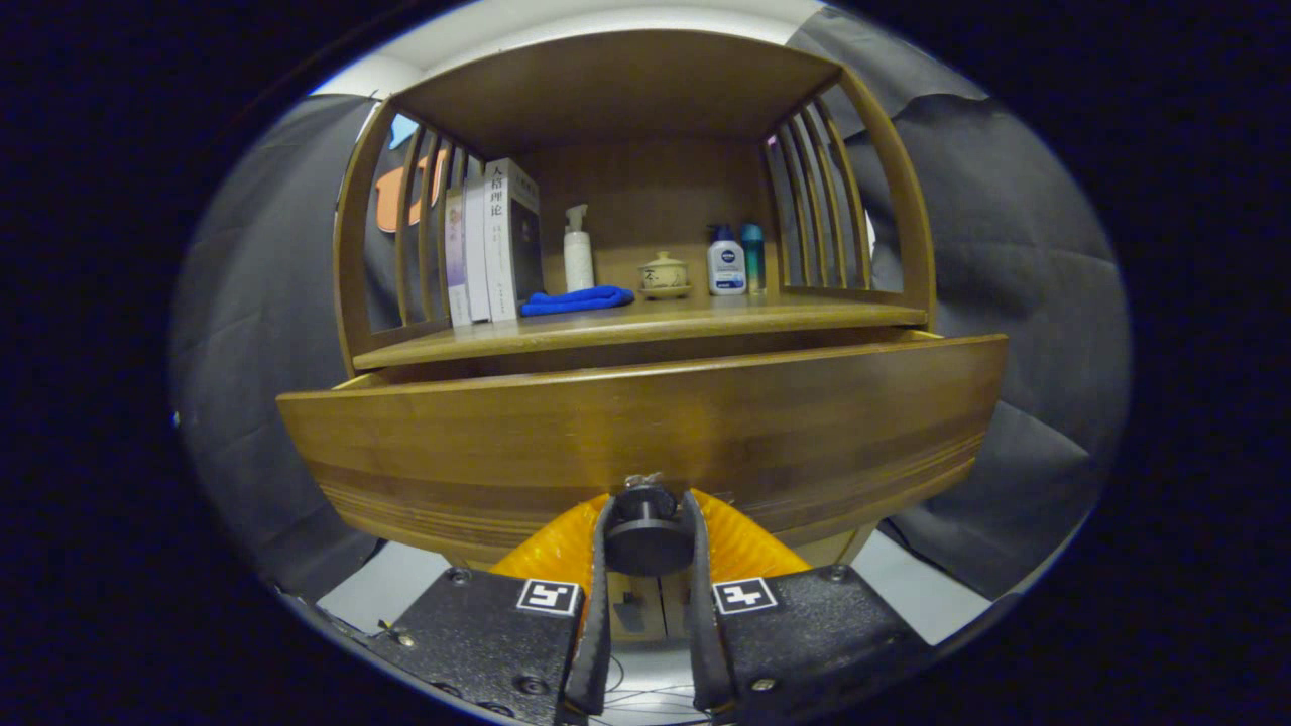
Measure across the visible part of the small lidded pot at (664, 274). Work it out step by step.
True size ≈ 7.4 cm
Opposite edges: (640, 276), (689, 273)
Size in the image = √((689 − 640)² + (276 − 273)²) = 49 px
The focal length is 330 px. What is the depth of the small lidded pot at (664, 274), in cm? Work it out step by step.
Depth = focal length × true size / size in the image = 330 × 7.4 / 49 = 49.8 cm
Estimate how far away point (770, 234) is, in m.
0.510
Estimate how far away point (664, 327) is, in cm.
20.8
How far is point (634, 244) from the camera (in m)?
0.515
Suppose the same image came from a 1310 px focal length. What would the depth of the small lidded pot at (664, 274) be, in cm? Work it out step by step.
Depth = focal length × true size / size in the image = 1310 × 7.4 / 49 = 197.8 cm
